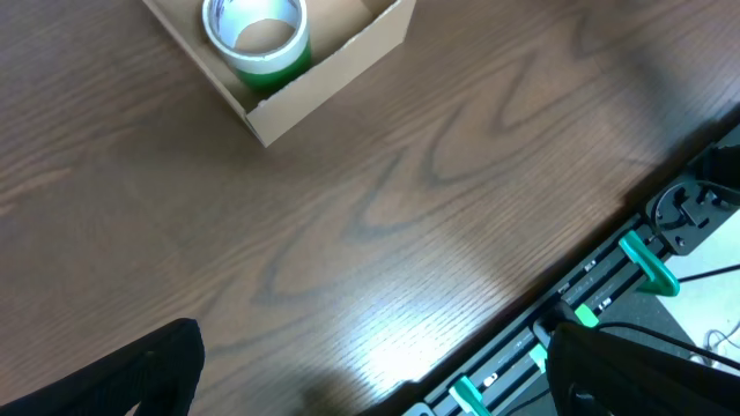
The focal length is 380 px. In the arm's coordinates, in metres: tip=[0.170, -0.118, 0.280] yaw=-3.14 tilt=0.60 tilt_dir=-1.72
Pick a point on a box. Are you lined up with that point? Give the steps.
Box: at (371, 27)
Spot straight below the gripper: (343, 279)
Gap right in the image ≈ 0.017 m
Gap up in the image ≈ 0.216 m
Image right, in the arm's axes = (cos(yaw), sin(yaw)) = (cos(-3.14), sin(-3.14)) = (-1.000, -0.002)
Image up, in the arm's axes = (-sin(yaw), cos(yaw)) = (0.002, -1.000)
Move = gap right · image right + gap up · image up = 0.017 · (-1.000, -0.002) + 0.216 · (0.002, -1.000) = (-0.017, -0.216) m
Goal = tip + move = (0.170, -0.118) + (-0.017, -0.216) = (0.153, -0.334) m
Distance to move = √((-0.017)² + (-0.216)²) = 0.217 m
Lined up (within 0.02 m)? 0.217 ≥ 0.02, so no
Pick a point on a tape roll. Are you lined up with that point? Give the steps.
Tape roll: at (268, 69)
Spot straight below the gripper: (343, 279)
Gap right in the image ≈ -0.073 m
Gap up in the image ≈ 0.189 m
Image right, in the arm's axes = (cos(yaw), sin(yaw)) = (cos(-3.14), sin(-3.14)) = (-1.000, -0.002)
Image up, in the arm's axes = (-sin(yaw), cos(yaw)) = (0.002, -1.000)
Move = gap right · image right + gap up · image up = -0.073 · (-1.000, -0.002) + 0.189 · (0.002, -1.000) = (0.073, -0.189) m
Goal = tip + move = (0.170, -0.118) + (0.073, -0.189) = (0.243, -0.307) m
Distance to move = √(0.073² + (-0.189)²) = 0.203 m
Lined up (within 0.02 m)? 0.203 ≥ 0.02, so no
